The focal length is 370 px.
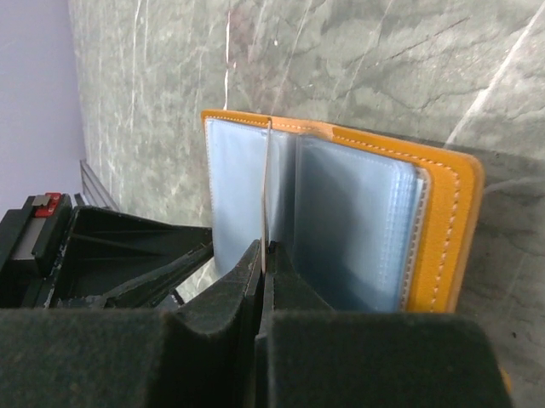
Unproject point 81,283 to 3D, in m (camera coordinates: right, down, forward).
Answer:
(-0.092, 0.038, 0.179)

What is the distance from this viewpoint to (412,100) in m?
0.107

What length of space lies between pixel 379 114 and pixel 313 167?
1.08 inches

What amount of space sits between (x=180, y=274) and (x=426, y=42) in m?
0.160

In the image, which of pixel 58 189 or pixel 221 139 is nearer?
pixel 221 139

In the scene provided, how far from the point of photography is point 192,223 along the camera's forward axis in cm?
26.8

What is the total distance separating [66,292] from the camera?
17.1 cm

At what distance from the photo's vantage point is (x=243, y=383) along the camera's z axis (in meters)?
0.062

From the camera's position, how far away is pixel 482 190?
85 mm

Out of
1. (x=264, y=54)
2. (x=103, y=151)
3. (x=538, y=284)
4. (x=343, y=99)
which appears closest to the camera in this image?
(x=538, y=284)

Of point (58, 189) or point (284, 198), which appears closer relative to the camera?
point (284, 198)

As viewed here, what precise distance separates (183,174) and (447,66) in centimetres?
20.5

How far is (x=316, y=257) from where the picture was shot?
13.6 cm

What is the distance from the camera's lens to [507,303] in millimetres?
93

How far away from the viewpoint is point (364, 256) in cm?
11.1

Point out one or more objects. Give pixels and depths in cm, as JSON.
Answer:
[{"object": "card holder", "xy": [447, 229], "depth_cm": 8.7}]

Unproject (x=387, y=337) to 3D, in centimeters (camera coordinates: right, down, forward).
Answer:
(1.0, 1.1, 3.1)

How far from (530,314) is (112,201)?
501mm
